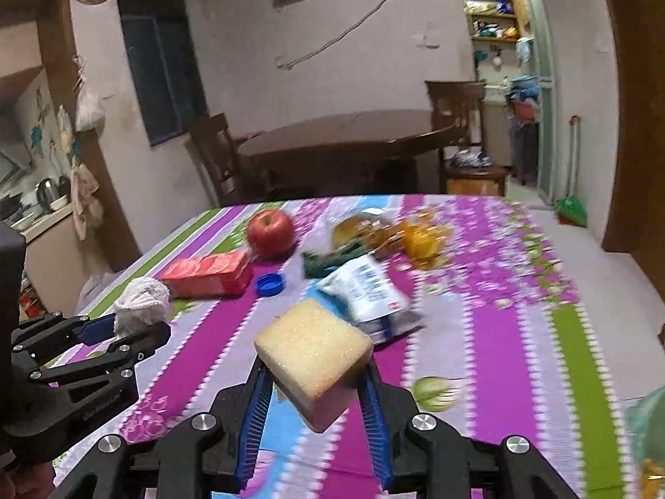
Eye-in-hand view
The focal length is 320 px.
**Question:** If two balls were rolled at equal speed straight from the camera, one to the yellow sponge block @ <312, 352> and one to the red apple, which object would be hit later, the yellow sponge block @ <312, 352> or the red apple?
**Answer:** the red apple

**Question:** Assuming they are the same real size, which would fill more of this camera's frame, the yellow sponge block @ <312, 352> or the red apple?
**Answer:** the yellow sponge block

